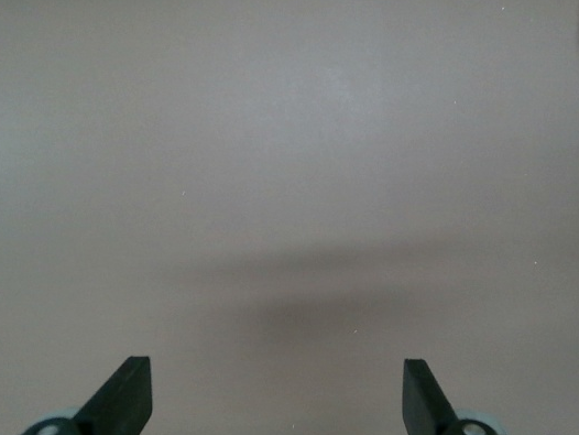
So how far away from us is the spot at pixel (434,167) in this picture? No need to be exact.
54 cm.
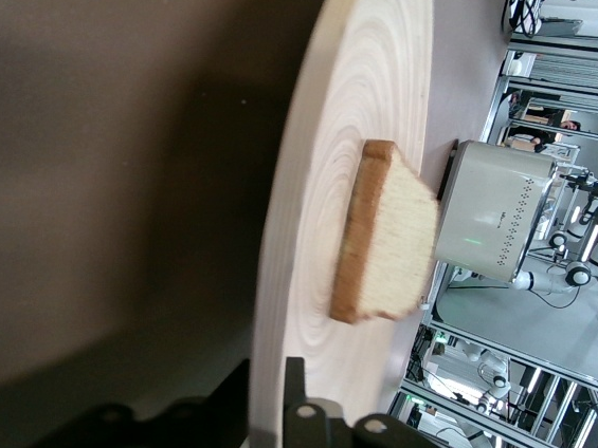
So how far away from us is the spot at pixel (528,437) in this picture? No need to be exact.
127 cm.
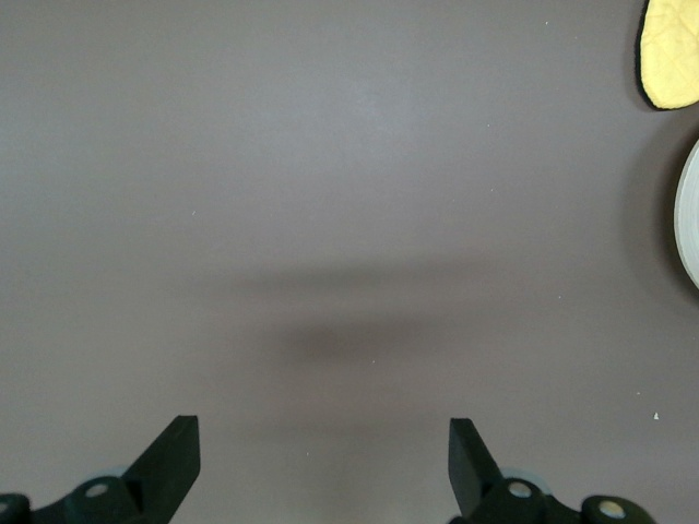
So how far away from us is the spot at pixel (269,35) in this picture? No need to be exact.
48 cm.
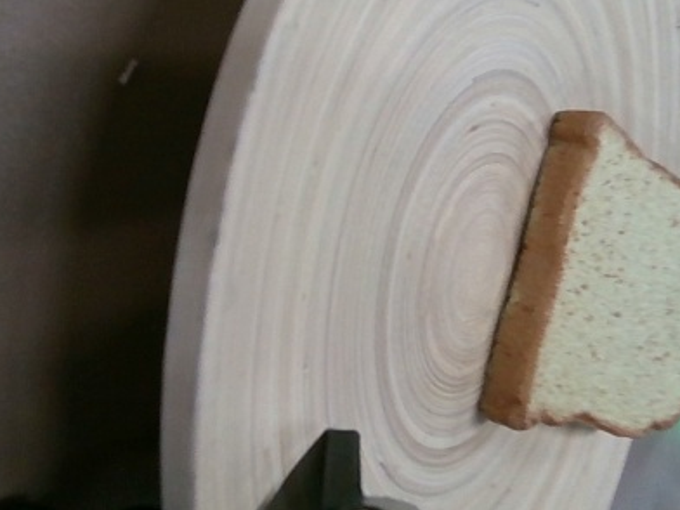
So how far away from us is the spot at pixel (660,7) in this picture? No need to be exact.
26 cm.
